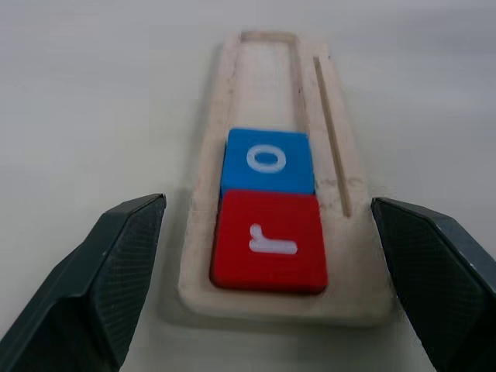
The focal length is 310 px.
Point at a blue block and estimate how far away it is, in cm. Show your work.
Position in the image: (264, 160)
Edges: (224, 161), (311, 161)
Apparent span = 311 - 224 = 87 px
Physical span ≈ 3.0 cm
Distance from the camera = focal length * physical span / apparent span = 310 * 3.0 / 87 = 10.7 cm
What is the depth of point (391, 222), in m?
0.088
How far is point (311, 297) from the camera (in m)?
0.083
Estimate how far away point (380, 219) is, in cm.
9.5
